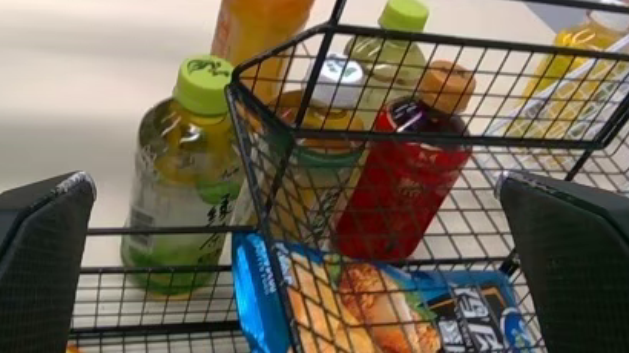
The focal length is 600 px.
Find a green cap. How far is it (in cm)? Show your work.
Location: (201, 79)
Edges: (198, 114), (206, 56)
Span in the image = √((206 - 198)² + (114 - 56)²) = 59 px
Actual span ≈ 2.9 cm
Distance from the camera = focal length × actual span / span in the image = 600 × 2.9 / 59 = 29.5 cm
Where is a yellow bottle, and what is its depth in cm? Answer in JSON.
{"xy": [402, 69], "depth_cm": 33.0}
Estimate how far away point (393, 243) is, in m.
0.38
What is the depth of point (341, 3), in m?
0.23
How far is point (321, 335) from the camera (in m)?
0.26
